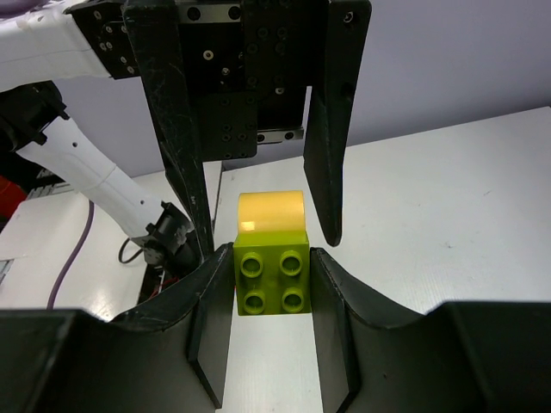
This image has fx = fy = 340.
Out of the spot at <524, 239> and the spot at <50, 377>, which one is the farther away?
1) the spot at <50, 377>
2) the spot at <524, 239>
2)
Camera distance of the spot at <480, 295>?
1) 47.5 cm
2) 80.3 cm
3) 28.1 cm
4) 16.6 cm
1)
Hey, which is nearer the camera, the spot at <150, 224> or the spot at <225, 150>?
1) the spot at <150, 224>
2) the spot at <225, 150>
2)
Which object, the spot at <412, 259> or the spot at <523, 41>, has more distance to the camera?
1) the spot at <412, 259>
2) the spot at <523, 41>
2)
How far from the spot at <480, 295> is the spot at <523, 41>?
1) 48.8 cm
2) 96.8 cm
3) 68.7 cm
1)
Say how far the spot at <225, 150> is from the spot at <412, 259>.
1) 276.6 cm
2) 79.3 cm
3) 148.1 cm
4) 42.5 cm
4)
